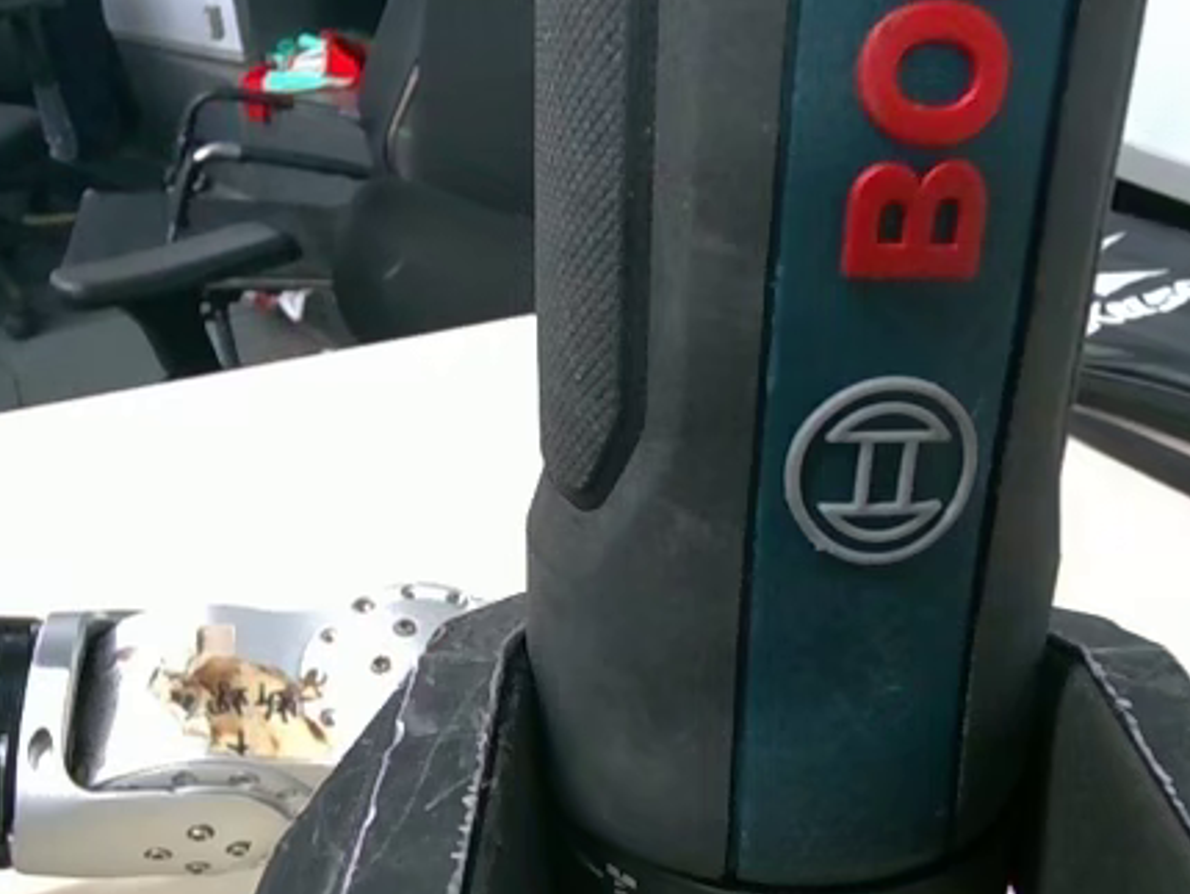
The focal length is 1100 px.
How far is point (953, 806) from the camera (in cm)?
7.5
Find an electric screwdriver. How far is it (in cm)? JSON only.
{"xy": [837, 67], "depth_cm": 5.8}
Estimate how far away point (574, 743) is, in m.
0.075
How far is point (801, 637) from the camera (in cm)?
6.7
